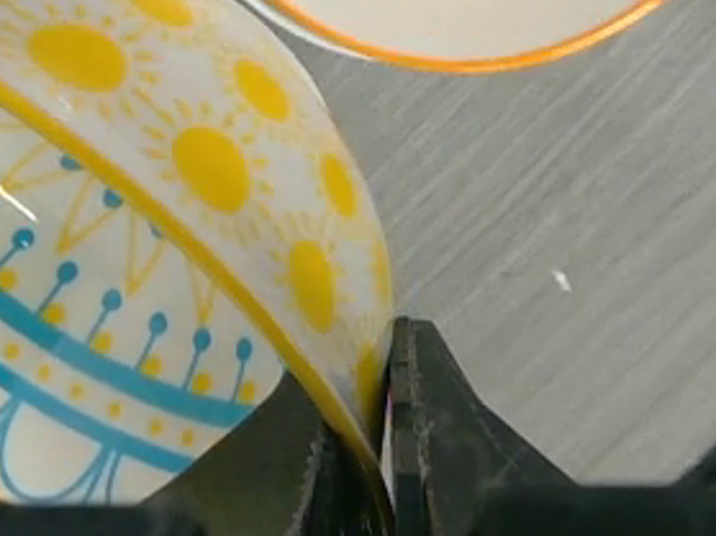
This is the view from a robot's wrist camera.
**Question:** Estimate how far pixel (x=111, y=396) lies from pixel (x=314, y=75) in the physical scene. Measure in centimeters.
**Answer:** 14.9 centimeters

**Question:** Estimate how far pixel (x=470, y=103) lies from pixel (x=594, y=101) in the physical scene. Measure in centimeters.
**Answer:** 4.0 centimeters

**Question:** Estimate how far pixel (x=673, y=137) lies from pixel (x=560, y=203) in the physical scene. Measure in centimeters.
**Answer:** 4.3 centimeters

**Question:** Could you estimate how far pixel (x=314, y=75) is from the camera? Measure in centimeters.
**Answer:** 29.9 centimeters

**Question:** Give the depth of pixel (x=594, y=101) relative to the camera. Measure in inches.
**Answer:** 12.4 inches

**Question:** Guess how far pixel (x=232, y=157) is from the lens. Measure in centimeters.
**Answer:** 10.3 centimeters

